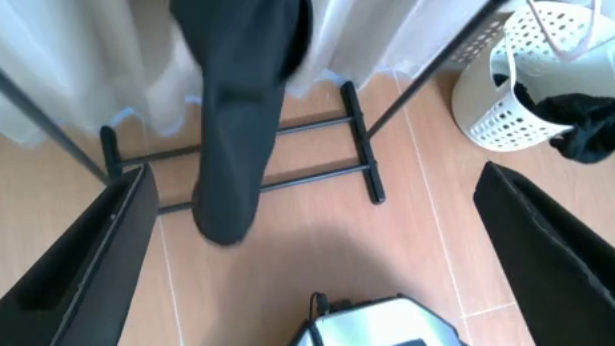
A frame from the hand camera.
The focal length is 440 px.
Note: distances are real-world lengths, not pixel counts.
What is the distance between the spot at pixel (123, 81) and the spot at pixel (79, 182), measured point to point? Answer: 1.2 ft.
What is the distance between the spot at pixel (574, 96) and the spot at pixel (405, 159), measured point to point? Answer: 1.7 ft.
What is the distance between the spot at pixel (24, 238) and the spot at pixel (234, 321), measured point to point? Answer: 2.1 ft.
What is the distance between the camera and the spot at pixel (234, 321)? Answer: 4.0 ft.
